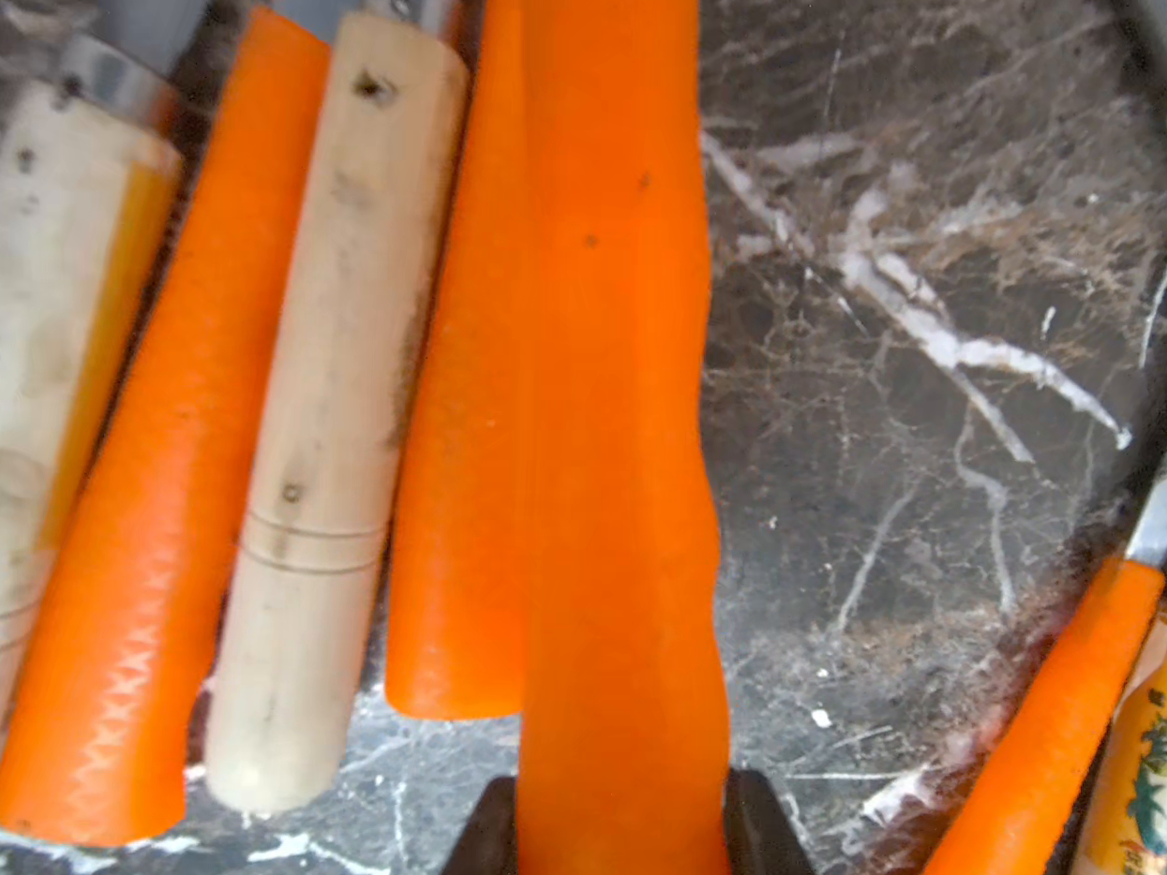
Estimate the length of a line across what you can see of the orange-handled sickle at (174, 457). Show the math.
Real span ≈ 14.4 cm
Edges: (76, 843), (287, 20)
Span in the image = sqrt((287 - 76)^2 + (843 - 20)^2) = 850 px
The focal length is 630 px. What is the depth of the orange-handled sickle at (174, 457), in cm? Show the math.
Depth = focal length * real span / span in the image = 630 * 14.4 / 850 = 10.7 cm
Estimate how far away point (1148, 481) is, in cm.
15.0
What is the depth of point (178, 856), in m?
0.142
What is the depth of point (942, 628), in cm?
15.2
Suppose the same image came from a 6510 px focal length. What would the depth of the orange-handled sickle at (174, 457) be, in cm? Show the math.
Depth = focal length * real span / span in the image = 6510 * 14.4 / 850 = 110.3 cm
